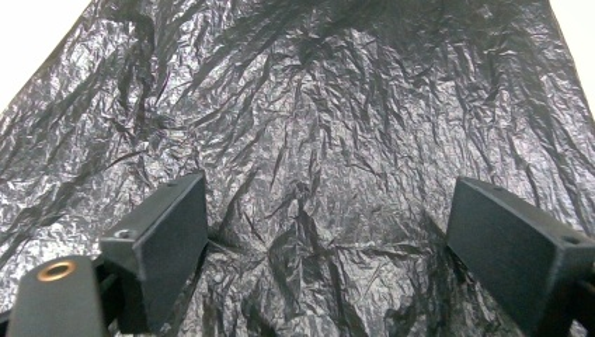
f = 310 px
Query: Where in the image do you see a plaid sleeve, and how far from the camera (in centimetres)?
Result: Plaid sleeve not found
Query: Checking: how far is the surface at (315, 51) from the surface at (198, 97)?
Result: 6.8 cm
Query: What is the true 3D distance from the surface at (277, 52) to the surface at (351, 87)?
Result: 4.7 cm
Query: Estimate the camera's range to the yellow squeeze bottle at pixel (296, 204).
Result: No yellow squeeze bottle in this image
